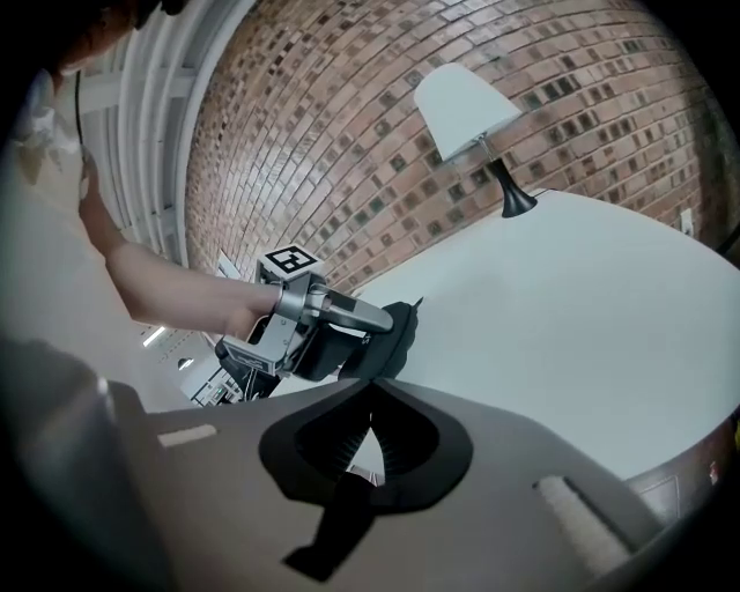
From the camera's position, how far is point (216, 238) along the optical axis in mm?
1113

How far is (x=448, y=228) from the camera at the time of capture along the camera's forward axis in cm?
52.3

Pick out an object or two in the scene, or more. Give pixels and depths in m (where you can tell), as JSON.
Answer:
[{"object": "white shade", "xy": [461, 101]}, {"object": "case", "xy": [393, 328], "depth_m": 0.206}]

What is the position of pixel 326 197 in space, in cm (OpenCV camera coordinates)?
(-17.5, -37.7, 62.0)

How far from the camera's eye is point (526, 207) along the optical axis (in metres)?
0.297

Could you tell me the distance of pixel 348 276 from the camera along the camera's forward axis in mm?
796

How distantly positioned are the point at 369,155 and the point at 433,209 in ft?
0.895

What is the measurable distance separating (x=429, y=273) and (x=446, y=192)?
0.914ft

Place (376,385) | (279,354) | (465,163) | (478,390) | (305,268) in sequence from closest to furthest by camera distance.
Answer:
(376,385), (478,390), (279,354), (305,268), (465,163)

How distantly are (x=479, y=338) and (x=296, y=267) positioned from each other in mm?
224

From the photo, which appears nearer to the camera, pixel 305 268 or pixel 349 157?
pixel 305 268

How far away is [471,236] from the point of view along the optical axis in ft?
1.361

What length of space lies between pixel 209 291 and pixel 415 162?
581mm

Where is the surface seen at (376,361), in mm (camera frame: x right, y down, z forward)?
(5, 72, 181)

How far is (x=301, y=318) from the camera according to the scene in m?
0.198

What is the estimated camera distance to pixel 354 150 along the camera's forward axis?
487mm

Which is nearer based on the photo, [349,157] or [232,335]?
[232,335]

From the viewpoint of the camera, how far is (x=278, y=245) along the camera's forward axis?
0.867 metres
